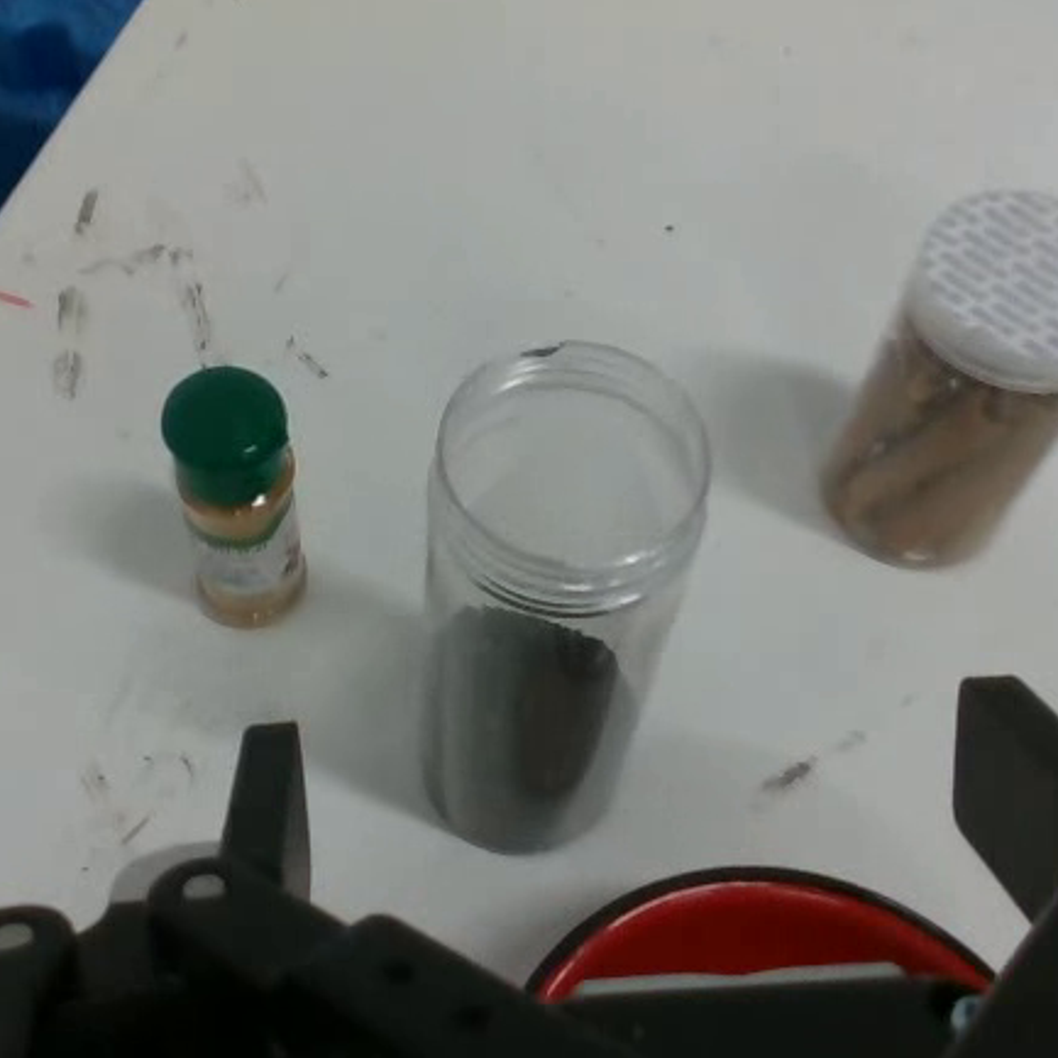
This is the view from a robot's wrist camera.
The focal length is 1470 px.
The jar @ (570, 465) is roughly 2.3 inches across.
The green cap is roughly 1.4 inches across.
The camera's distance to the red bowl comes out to 15.8 inches.
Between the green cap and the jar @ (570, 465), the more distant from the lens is the green cap.
